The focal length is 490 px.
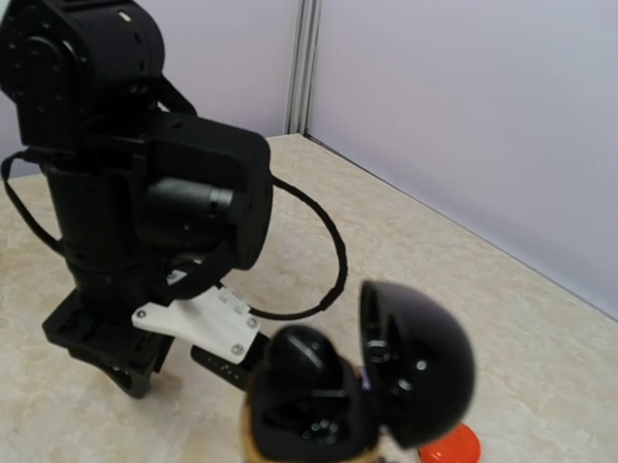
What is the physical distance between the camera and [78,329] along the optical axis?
0.290 m

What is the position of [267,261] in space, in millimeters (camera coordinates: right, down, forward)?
(-42, 34, 560)

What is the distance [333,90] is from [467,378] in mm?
888

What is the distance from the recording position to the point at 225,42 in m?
0.834

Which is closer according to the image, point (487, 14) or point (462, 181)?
point (487, 14)

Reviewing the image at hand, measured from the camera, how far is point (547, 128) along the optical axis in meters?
0.591

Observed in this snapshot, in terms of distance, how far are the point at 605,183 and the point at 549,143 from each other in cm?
9.0

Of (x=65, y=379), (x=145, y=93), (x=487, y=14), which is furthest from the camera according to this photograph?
(x=487, y=14)

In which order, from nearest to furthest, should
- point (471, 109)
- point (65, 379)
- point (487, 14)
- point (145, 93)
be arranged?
point (145, 93)
point (65, 379)
point (487, 14)
point (471, 109)

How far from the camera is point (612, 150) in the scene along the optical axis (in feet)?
1.733

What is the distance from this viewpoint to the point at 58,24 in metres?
0.193

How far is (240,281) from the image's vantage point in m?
0.522

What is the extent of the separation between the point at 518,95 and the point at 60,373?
0.621 metres

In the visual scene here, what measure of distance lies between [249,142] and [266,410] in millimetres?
177

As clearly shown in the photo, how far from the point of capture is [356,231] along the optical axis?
644 mm

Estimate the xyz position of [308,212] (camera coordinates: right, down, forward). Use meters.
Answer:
(0.006, -0.026, 0.674)

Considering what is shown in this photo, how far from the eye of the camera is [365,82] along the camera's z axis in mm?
838

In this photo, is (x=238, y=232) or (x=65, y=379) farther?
(x=65, y=379)

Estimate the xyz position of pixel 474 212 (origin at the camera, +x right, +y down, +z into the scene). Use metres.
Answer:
(0.255, -0.029, 0.716)

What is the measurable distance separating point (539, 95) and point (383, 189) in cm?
28.0

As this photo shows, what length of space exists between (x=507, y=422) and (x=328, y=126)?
68.0 centimetres

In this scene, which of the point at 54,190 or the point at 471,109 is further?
the point at 471,109

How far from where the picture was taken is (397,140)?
81.1 centimetres
